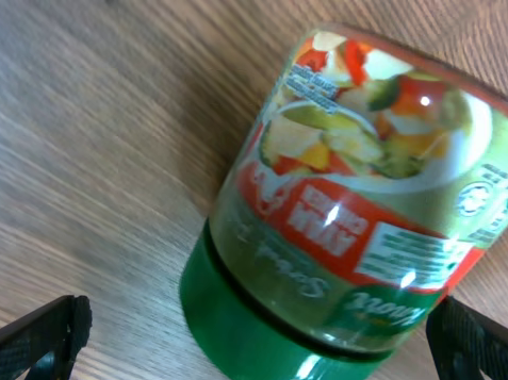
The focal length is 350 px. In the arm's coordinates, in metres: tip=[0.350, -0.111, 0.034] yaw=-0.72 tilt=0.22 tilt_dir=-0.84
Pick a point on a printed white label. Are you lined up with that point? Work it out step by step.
Printed white label: at (411, 260)
Going straight down, the gripper lands at: (251, 314)
Error right in the image ~ 0.030 m
Error up in the image ~ 0.030 m
Image right, in the arm's axes = (cos(yaw), sin(yaw)) = (cos(-0.72), sin(-0.72)) = (0.752, -0.659)
Image up, in the arm's axes = (-sin(yaw), cos(yaw)) = (0.659, 0.752)
Move = error right * image right + error up * image up = 0.030 * (0.752, -0.659) + 0.030 * (0.659, 0.752) = (0.042, 0.003) m
New position = tip + move = (0.350, -0.111) + (0.042, 0.003) = (0.392, -0.108) m
Distance to move = sqrt(0.042**2 + 0.003**2) = 0.042 m
Lined up (within 0.02 m)? 0.042 >= 0.02, so no
